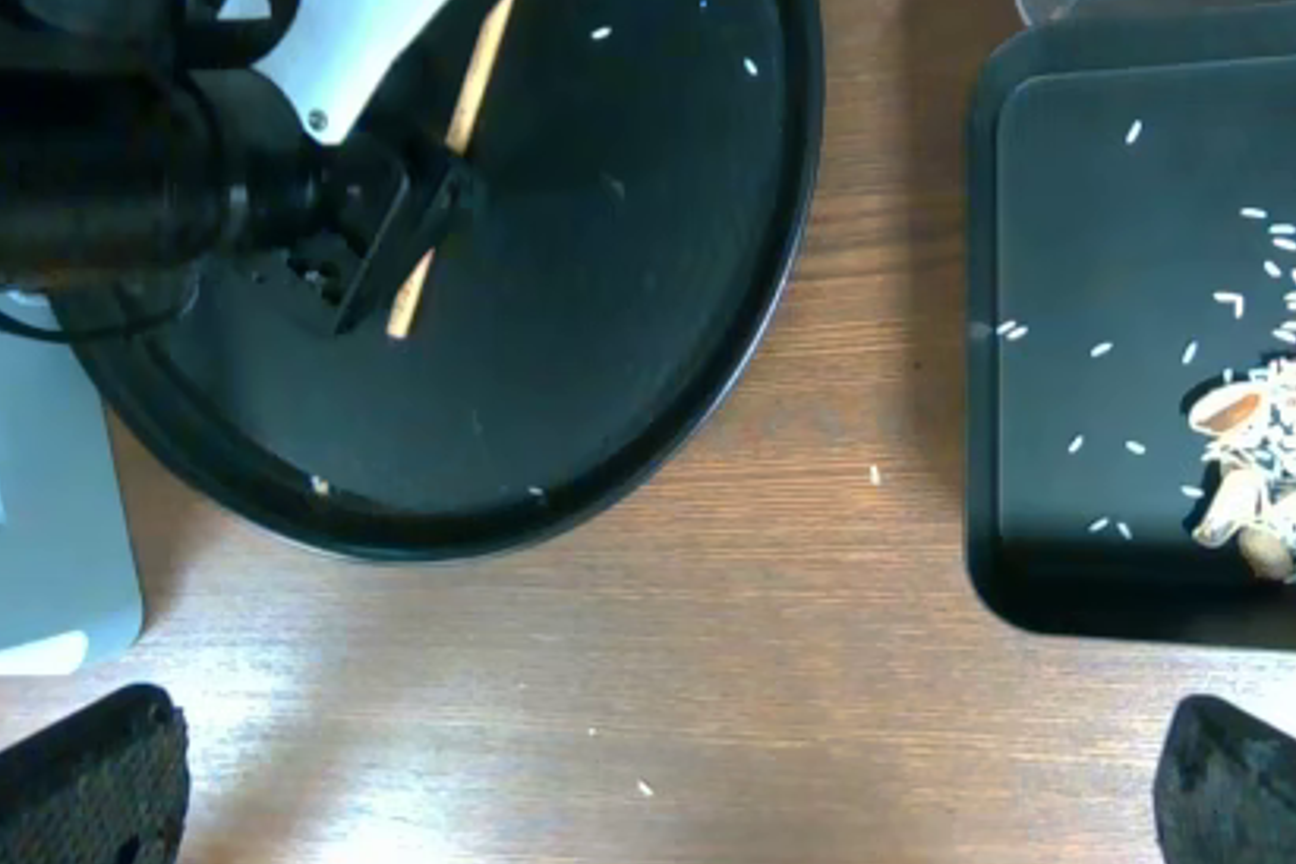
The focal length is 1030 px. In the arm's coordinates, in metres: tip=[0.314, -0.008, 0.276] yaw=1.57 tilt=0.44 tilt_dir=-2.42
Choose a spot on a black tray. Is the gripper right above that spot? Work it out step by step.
Black tray: pixel (1111, 241)
Going straight down, the gripper lands at: (909, 388)
Error right in the image ≈ 0.065 m
Error up in the image ≈ 0.053 m
Image right, in the arm's axes = (cos(yaw), sin(yaw)) = (cos(1.57), sin(1.57)) = (0.001, 1.000)
Image up, in the arm's axes = (-sin(yaw), cos(yaw)) = (-1.000, 0.001)
Move = error right * image right + error up * image up = 0.065 * (0.001, 1.000) + 0.053 * (-1.000, 0.001) = (-0.053, 0.065) m
Goal = tip + move = (0.314, -0.008) + (-0.053, 0.065) = (0.261, 0.057) m
Length of the move = sqrt((-0.053)^2 + 0.065^2) = 0.084 m
Lined up (within 0.02 m)? 0.084 >= 0.02, so no
